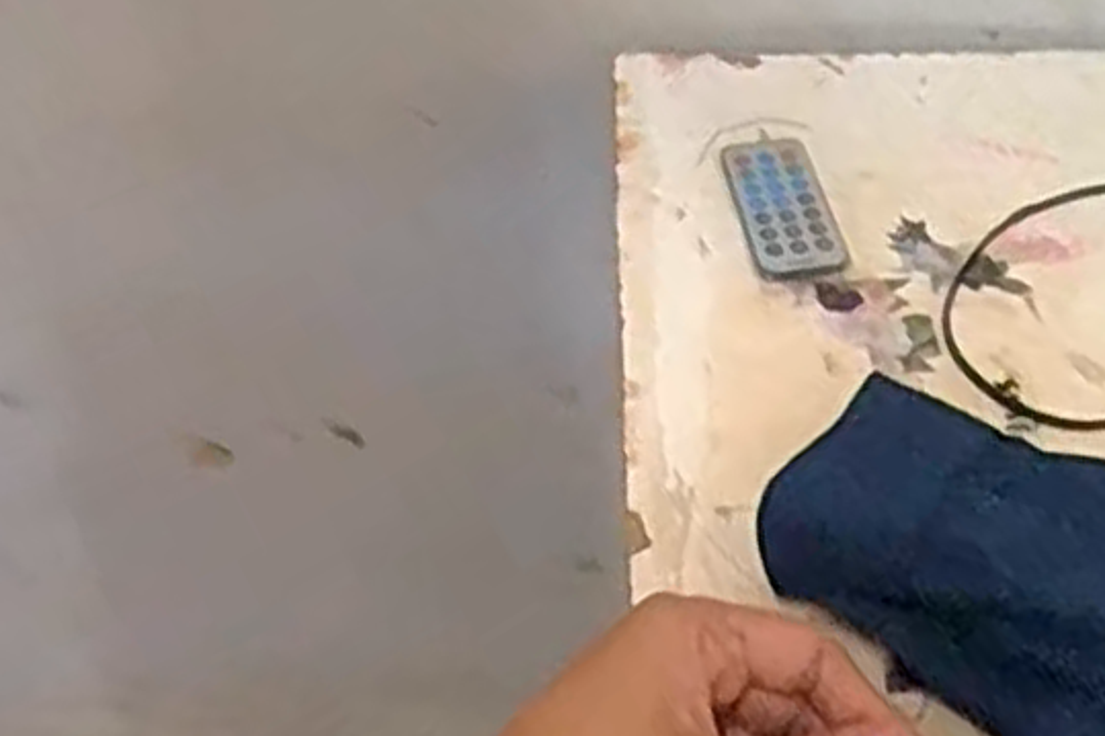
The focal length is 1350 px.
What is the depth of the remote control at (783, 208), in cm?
61.0
